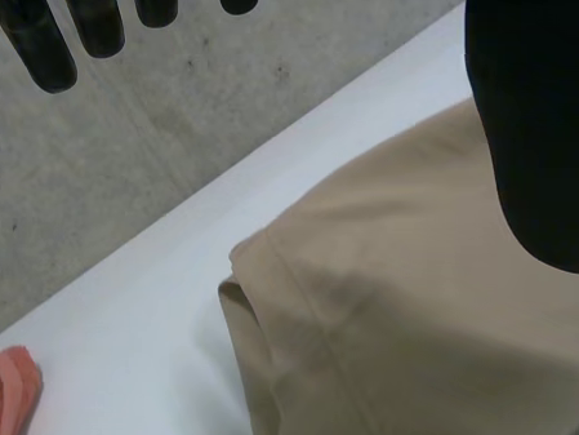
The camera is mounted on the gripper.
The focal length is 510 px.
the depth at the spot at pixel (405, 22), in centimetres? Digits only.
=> 82.8
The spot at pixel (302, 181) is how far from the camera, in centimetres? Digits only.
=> 50.2
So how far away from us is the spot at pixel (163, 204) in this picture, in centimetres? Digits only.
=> 68.9
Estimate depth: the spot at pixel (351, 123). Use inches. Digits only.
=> 23.2
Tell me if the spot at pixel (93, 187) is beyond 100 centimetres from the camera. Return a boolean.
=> false
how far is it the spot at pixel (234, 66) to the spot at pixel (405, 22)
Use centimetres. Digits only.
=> 31.1
